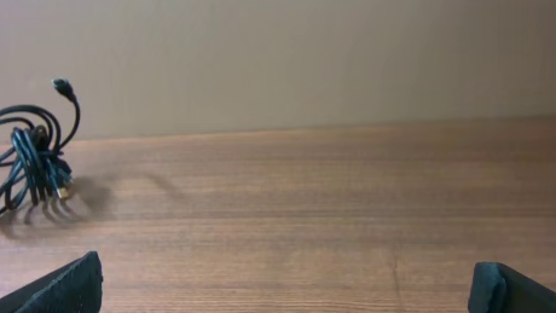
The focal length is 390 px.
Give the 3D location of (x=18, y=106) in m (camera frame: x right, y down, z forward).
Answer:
(-0.308, -0.059, 0.472)

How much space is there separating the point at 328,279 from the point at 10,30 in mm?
598

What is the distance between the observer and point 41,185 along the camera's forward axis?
0.449 meters

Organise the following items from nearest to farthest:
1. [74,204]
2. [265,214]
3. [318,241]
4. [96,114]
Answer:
[318,241] < [265,214] < [74,204] < [96,114]

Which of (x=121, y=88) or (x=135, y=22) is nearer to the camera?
(x=135, y=22)

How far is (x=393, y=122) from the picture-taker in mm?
619

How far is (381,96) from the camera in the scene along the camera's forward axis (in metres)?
0.600

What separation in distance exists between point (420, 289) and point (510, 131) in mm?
354

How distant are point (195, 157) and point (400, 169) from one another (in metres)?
0.289

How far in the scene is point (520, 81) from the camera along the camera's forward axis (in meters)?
0.569

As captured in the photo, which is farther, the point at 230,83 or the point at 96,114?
the point at 96,114

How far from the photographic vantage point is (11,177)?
461mm

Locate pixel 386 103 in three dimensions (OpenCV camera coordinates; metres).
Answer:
(0.170, -0.084, 0.605)

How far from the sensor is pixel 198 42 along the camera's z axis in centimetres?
58.3

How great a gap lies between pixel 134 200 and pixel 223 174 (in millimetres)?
113

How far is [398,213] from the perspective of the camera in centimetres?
41.6

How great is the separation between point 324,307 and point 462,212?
0.190 m

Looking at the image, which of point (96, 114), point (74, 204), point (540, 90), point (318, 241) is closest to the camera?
point (318, 241)

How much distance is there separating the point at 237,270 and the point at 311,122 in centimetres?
32.3

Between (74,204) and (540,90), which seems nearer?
(74,204)

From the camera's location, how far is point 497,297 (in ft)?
0.282

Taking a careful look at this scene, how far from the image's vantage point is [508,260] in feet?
1.124

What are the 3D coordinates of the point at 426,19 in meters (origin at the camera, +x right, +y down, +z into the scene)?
(0.210, -0.194, 0.537)
